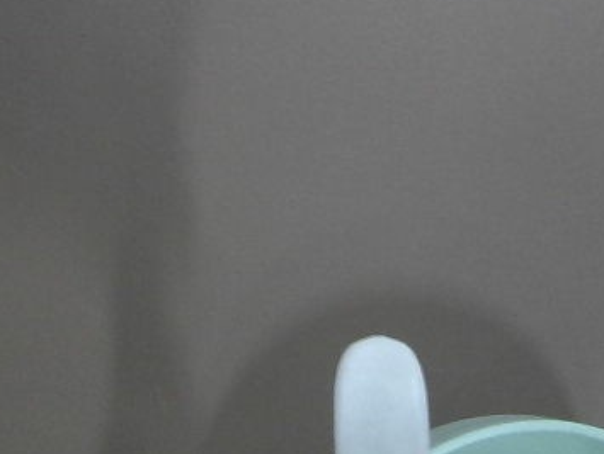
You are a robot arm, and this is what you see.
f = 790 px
How far does the surface at (33, 281) lie from the point of view of this shot? Report lengths in centimeters. Digits only.
Answer: 25.5
Let me know the depth of the surface at (344, 380). Report lengths in centimeters. Digits only.
Answer: 14.9
depth from camera for the surface at (184, 21)
Report lengths in centimeters. Digits only.
Answer: 25.8
What's the range from the camera to the surface at (242, 7)? Report lengths in centimeters. Digits only.
Answer: 26.1
please estimate depth for the surface at (99, 157)
Report lengths in centimeters. Digits only.
Answer: 25.6
Check whether the distance from the camera to the surface at (12, 395) exceeds 10 centimetres.
Answer: yes
Are the camera and the surface at (63, 274) separated by more than 55 centimetres?
Answer: no
The surface at (63, 274) to the surface at (12, 395), how far? Report lengths in centimeters. Digits only.
Answer: 4.0
